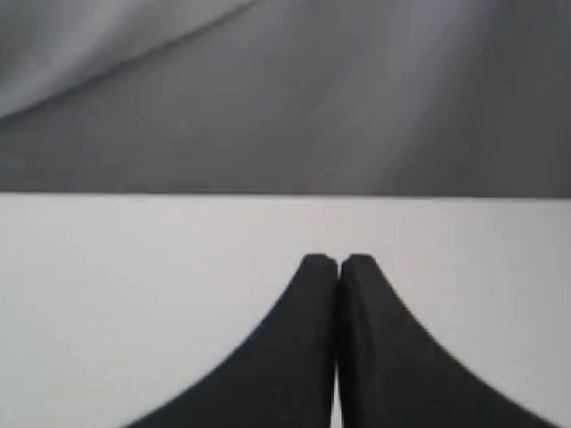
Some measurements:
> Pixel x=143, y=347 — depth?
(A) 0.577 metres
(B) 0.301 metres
(A)
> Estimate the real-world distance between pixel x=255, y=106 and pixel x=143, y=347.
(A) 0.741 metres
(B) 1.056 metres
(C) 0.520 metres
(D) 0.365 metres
(A)
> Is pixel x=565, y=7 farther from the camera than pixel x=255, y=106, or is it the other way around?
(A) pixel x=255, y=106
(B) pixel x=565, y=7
(A)
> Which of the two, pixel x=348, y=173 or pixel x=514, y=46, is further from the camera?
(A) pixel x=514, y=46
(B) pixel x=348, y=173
(B)
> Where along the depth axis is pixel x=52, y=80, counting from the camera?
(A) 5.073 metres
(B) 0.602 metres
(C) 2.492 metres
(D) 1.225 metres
(D)
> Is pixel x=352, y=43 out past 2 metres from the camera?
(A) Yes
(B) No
(B)
